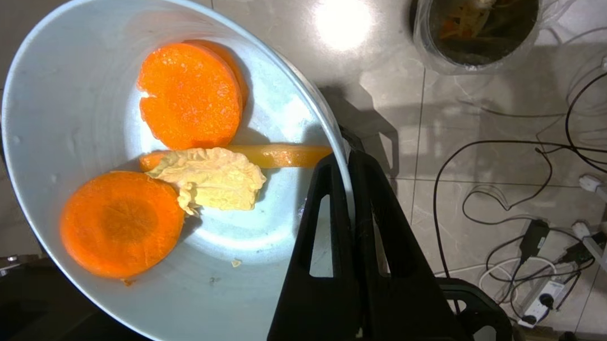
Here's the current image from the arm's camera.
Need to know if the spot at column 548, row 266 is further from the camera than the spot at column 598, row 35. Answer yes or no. yes
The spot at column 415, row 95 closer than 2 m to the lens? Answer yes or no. yes
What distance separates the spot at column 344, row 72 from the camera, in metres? 1.067 m
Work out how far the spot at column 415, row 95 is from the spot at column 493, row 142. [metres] 0.273 m
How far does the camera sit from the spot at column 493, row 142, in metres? 1.050 m
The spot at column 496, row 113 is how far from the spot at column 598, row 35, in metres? 0.295 m
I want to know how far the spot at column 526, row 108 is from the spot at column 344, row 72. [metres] 0.523 m
